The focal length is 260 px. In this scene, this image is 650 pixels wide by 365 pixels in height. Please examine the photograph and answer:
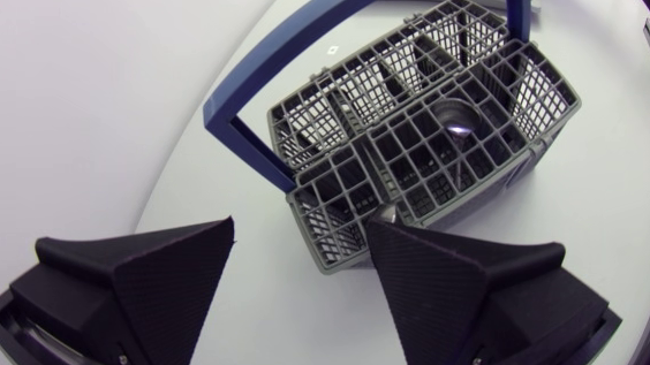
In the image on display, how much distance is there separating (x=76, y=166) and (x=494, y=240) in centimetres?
63.8

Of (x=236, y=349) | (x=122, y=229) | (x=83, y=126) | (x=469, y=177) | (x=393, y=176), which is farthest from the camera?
(x=122, y=229)

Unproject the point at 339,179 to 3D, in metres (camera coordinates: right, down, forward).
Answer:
(0.009, -0.002, 0.170)

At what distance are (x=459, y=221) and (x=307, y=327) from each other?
0.20 meters

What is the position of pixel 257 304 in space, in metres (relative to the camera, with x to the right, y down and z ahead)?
(-0.080, 0.155, 0.295)

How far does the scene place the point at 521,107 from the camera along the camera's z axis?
0.425ft

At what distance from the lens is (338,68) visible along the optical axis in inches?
8.03

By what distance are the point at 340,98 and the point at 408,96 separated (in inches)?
2.12

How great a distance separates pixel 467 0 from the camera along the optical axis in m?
0.17

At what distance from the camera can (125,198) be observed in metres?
0.43

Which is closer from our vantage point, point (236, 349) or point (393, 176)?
point (393, 176)

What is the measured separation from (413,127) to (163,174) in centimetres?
50.6

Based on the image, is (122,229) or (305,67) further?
(122,229)

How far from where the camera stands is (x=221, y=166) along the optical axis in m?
0.40

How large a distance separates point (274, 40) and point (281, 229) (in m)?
0.25

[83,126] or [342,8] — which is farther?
[83,126]

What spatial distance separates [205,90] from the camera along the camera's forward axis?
0.51 meters

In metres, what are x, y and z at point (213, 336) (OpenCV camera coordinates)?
(-0.151, 0.226, 0.302)

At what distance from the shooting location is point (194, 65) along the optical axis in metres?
0.46

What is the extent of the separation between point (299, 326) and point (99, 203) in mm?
455

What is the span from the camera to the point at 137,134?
0.41 metres

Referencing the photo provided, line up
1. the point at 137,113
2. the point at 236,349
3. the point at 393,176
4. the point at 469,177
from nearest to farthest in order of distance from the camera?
the point at 469,177 → the point at 393,176 → the point at 236,349 → the point at 137,113

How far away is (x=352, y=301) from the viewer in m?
0.25
